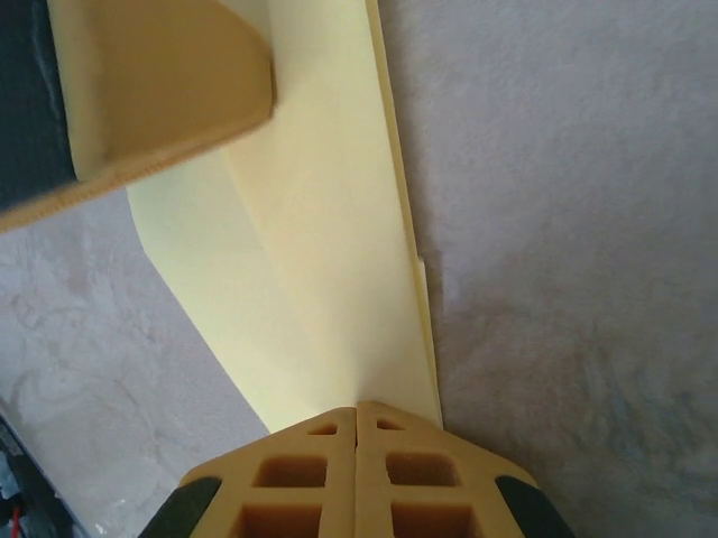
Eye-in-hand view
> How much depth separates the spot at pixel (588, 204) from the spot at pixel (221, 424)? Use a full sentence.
The depth of the spot at pixel (221, 424) exceeds that of the spot at pixel (588, 204) by 76 mm.
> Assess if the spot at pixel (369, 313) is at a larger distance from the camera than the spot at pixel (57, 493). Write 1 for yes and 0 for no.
0
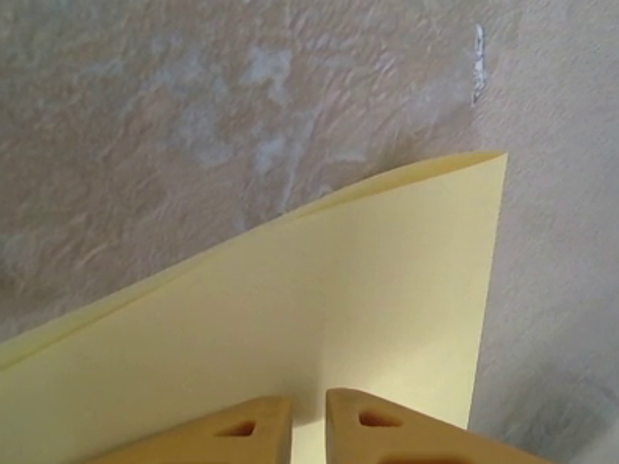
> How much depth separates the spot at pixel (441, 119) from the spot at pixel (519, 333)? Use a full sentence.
The depth of the spot at pixel (519, 333) exceeds that of the spot at pixel (441, 119) by 47 mm.
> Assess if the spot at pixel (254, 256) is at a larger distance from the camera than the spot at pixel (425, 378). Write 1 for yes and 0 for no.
0
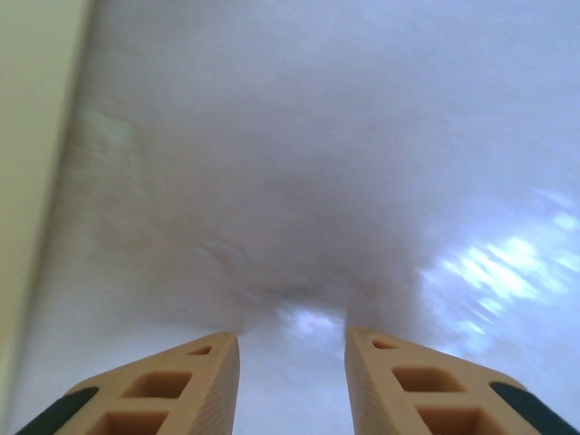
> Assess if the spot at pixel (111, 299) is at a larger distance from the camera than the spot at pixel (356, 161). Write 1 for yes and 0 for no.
1
